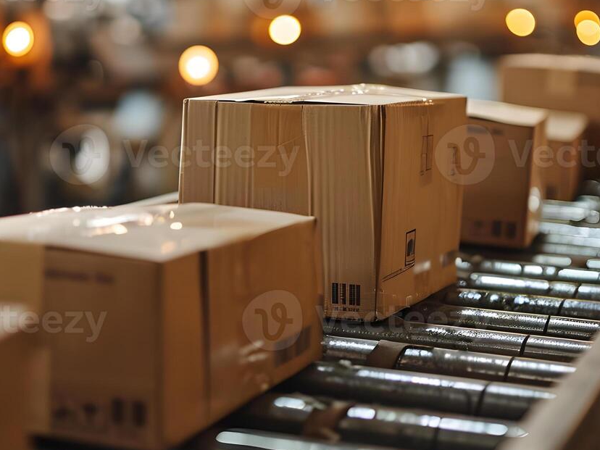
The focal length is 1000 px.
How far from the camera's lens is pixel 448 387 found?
1.97 m

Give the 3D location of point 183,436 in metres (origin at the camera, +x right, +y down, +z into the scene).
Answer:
(-0.19, 0.35, 1.69)

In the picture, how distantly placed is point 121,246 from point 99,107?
6881 millimetres

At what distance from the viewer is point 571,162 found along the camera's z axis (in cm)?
419

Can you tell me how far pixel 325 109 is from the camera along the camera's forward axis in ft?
7.57

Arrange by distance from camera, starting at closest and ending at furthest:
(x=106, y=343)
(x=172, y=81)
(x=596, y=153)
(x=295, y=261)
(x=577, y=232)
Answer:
(x=106, y=343)
(x=295, y=261)
(x=577, y=232)
(x=596, y=153)
(x=172, y=81)

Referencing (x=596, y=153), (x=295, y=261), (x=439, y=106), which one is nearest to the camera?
(x=295, y=261)

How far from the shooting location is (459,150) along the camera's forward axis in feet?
9.08

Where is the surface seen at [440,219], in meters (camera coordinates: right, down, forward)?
(0.37, -0.01, 2.66)

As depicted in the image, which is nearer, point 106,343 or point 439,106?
point 106,343

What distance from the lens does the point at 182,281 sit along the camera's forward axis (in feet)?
5.43

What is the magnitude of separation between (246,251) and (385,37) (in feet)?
30.8

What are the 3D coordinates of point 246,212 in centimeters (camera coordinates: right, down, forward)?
(-11, -3, 212)

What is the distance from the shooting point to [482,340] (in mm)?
2317

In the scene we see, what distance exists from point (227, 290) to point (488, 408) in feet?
1.82

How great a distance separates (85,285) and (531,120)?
203cm

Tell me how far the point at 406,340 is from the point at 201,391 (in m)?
0.71

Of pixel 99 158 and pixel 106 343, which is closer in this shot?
pixel 106 343

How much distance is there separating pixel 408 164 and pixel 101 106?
6.24m

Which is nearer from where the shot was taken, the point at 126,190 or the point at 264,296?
the point at 264,296

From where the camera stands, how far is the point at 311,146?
2.33 m

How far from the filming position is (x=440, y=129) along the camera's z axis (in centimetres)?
262

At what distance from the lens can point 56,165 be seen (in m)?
8.34
